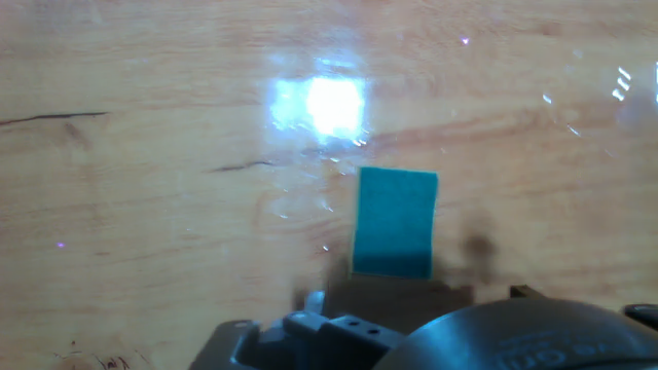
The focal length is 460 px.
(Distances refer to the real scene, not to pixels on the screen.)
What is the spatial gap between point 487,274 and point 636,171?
169 mm

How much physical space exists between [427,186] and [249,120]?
0.174m

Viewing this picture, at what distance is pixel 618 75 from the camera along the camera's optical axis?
43.0 centimetres

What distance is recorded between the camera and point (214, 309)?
1.405 feet

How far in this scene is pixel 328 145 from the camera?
426 millimetres

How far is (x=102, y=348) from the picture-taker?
16.84 inches

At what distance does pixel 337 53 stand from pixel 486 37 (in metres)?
0.137

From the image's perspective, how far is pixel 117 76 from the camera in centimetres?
41.9

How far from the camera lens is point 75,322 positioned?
0.426 meters

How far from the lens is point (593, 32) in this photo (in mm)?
428

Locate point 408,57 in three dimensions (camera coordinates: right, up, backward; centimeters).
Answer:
(6.7, 11.9, -42.5)

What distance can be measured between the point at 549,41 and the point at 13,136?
0.492 metres

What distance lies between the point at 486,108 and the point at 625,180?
5.74 inches

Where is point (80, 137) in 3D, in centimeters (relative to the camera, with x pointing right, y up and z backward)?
(-22.9, 4.5, -41.9)

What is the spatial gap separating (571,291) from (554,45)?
8.94 inches

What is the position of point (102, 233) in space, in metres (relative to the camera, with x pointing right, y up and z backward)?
(-0.211, -0.042, -0.423)

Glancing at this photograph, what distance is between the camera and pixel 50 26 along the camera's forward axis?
1.367ft

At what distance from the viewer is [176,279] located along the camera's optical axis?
426mm
